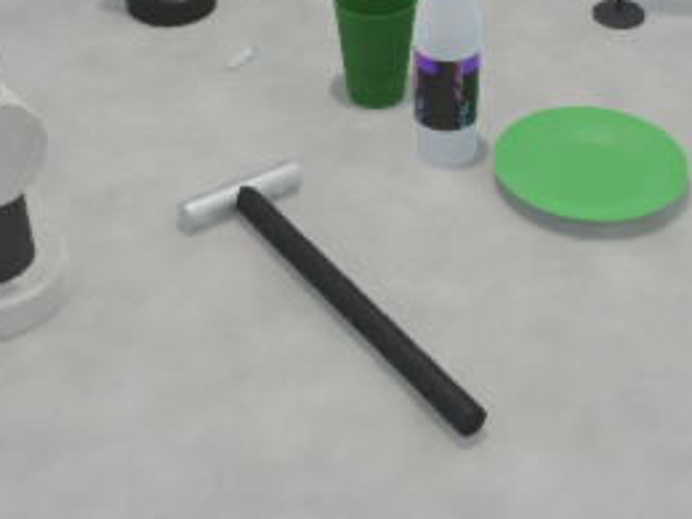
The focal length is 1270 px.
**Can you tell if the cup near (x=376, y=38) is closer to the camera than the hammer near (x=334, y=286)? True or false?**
false

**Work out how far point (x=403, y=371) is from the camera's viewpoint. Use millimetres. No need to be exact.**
951

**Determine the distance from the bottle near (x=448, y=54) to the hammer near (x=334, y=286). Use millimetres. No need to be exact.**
236

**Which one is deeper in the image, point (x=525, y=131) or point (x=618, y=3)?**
point (x=618, y=3)

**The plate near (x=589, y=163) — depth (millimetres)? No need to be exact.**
1164

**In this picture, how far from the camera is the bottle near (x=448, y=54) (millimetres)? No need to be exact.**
1093

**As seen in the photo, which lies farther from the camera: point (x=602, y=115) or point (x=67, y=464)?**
point (x=602, y=115)

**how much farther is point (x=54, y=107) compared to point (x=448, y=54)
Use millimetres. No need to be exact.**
169

